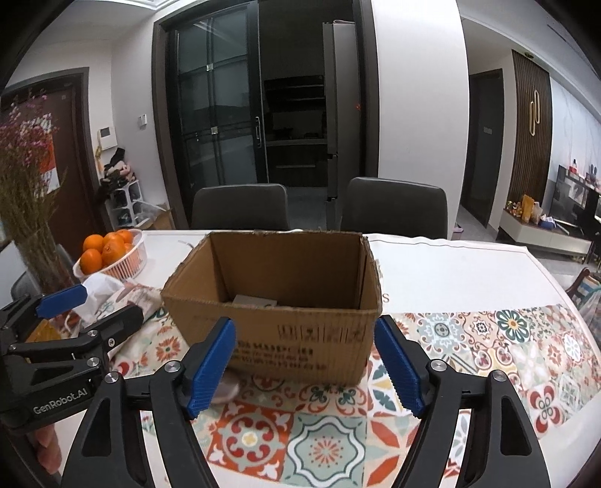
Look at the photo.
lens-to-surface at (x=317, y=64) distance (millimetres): 2349
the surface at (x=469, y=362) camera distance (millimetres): 268
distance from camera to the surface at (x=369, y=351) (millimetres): 221
